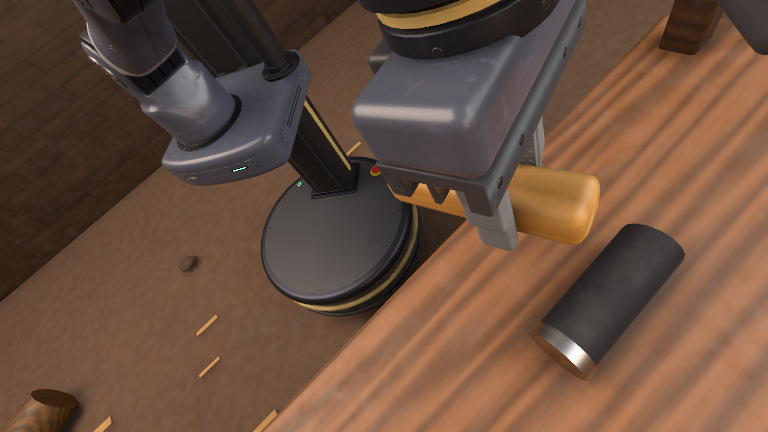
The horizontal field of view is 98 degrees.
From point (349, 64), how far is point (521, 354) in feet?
6.75

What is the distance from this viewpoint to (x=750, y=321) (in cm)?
38.3

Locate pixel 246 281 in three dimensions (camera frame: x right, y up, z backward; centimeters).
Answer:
(-61.6, -29.4, -149.6)

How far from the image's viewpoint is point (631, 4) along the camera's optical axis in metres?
1.54

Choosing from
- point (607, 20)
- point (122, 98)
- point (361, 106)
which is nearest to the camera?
point (361, 106)

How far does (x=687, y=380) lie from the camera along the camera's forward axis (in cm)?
37.6

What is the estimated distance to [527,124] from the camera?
0.12 m

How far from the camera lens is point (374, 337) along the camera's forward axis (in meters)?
0.52

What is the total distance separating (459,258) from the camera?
1.775ft

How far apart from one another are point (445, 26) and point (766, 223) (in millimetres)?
575

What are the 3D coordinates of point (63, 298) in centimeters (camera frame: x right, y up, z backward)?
(-182.1, -46.9, -189.6)

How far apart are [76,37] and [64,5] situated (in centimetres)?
14.0

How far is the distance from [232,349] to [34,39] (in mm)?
1790

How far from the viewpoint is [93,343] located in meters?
1.63

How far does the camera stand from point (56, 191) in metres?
1.99

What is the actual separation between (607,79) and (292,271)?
38.41 inches

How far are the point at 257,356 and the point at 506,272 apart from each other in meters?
1.13

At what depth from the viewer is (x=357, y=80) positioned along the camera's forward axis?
199.0 centimetres

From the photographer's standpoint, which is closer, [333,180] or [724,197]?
[724,197]

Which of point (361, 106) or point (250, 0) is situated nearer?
point (361, 106)

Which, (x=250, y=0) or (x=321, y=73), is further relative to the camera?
(x=321, y=73)

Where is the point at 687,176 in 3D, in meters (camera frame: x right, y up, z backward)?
(0.441, 0.057, -0.485)

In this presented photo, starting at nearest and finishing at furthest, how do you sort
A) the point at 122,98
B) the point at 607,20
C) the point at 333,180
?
the point at 333,180 → the point at 607,20 → the point at 122,98
